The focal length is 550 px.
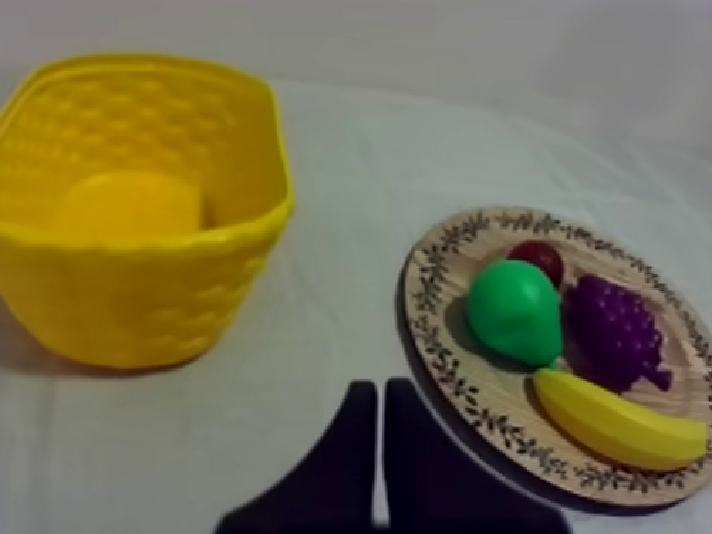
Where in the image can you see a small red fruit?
(539, 260)

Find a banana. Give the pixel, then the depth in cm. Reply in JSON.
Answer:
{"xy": [618, 418], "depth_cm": 32.2}

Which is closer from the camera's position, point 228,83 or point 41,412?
point 41,412

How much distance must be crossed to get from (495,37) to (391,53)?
0.487 feet

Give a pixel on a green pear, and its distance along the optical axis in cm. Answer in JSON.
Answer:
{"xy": [513, 313], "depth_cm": 36.3}

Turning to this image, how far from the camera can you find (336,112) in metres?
0.628

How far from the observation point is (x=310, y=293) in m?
0.402

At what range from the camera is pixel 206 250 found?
0.827ft

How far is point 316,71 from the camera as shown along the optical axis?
2.212 ft

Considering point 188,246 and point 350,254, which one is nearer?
point 188,246

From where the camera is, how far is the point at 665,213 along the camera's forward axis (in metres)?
0.667

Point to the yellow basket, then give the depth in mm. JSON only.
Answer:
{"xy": [125, 199], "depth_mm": 422}

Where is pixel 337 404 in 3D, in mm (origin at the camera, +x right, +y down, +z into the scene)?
(-12, 85, 334)

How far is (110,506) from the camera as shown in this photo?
24.7 centimetres

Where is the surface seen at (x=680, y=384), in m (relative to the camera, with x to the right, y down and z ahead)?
(0.286, 0.103, 0.417)

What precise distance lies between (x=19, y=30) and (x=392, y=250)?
52.2 cm

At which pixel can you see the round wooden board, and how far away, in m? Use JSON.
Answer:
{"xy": [698, 372], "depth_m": 0.426}

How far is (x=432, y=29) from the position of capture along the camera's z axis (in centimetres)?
66.6

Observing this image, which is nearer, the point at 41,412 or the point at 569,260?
the point at 41,412

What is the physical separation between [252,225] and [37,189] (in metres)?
0.214

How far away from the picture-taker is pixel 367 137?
60.0cm

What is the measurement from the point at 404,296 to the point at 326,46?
39.3 cm
